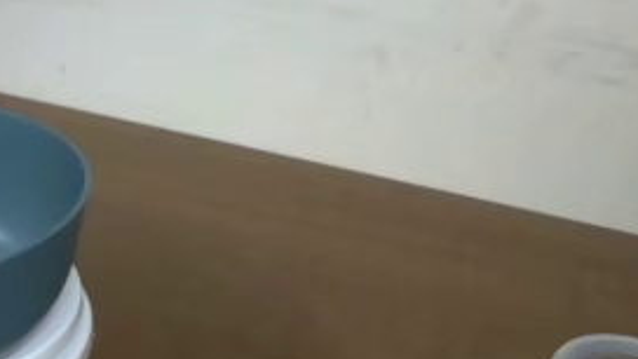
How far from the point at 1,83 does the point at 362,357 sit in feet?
1.464

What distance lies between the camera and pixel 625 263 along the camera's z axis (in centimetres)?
56.3

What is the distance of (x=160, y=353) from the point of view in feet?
1.261

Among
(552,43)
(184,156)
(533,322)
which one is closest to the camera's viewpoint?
(533,322)

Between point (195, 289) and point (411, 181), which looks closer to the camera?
point (195, 289)

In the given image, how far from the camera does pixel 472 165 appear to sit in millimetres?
620

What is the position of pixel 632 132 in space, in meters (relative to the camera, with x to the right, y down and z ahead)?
(0.234, -0.034, 0.587)

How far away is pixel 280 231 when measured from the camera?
1.718ft

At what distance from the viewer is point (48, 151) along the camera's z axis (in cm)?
35.2

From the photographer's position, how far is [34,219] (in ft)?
1.176

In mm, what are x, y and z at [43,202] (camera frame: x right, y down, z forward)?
(-130, 11, 354)

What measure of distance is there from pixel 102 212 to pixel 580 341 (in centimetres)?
32.2

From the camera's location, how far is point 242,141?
652 mm

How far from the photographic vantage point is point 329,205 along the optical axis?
22.64 inches

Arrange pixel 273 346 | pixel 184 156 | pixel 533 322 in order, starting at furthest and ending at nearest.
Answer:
1. pixel 184 156
2. pixel 533 322
3. pixel 273 346

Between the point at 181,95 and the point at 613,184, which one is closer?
the point at 613,184

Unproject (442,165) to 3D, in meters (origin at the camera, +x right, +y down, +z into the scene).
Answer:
(0.099, -0.010, 0.626)

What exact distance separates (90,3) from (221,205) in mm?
219

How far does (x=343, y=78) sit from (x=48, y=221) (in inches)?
12.50

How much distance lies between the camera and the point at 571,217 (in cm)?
61.9

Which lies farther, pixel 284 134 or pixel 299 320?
pixel 284 134

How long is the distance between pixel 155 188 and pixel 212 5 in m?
0.159

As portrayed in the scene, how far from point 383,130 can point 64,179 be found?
1.087ft
